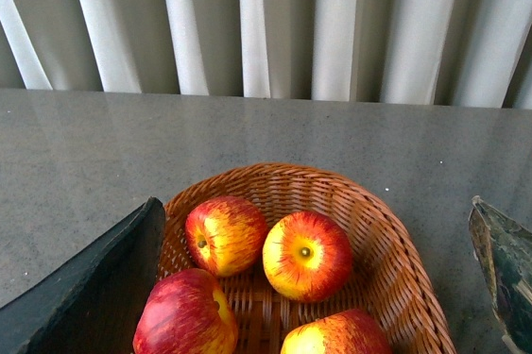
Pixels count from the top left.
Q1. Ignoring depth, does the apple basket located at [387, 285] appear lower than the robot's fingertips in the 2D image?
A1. yes

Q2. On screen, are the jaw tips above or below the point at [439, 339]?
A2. above

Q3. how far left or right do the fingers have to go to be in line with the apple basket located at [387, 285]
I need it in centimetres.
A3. 8.0 cm to the right

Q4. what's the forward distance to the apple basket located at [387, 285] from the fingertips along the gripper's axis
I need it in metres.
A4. roughly 0.125 m

